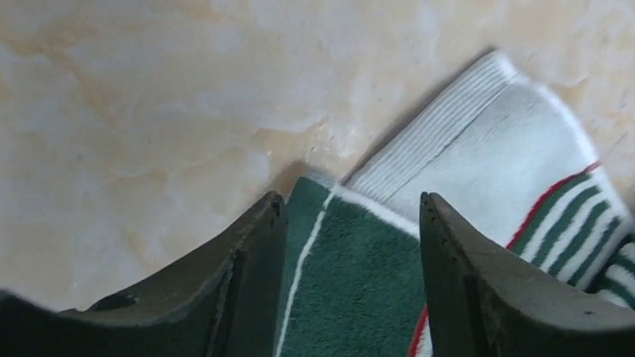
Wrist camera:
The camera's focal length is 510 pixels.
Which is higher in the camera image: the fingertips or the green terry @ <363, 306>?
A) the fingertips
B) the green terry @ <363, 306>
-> A
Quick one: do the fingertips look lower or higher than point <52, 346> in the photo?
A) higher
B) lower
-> A
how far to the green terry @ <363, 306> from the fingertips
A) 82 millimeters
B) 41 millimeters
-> A
